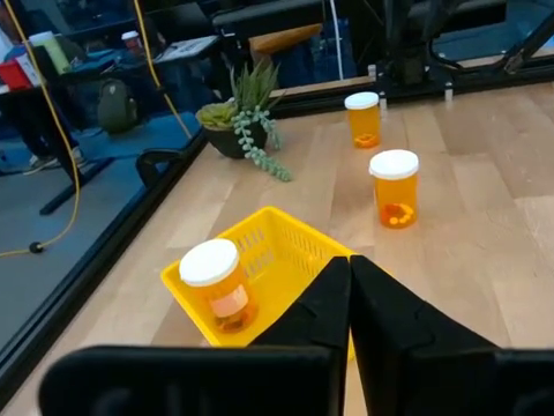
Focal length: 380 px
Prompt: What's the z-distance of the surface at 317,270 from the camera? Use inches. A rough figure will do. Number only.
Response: 12

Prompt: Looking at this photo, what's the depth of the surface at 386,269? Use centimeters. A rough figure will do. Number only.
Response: 32

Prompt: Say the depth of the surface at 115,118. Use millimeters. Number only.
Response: 3554

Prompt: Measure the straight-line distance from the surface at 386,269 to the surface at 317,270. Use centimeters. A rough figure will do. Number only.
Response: 6

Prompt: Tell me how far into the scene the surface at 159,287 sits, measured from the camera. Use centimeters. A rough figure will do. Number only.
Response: 38

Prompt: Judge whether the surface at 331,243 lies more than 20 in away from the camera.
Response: no

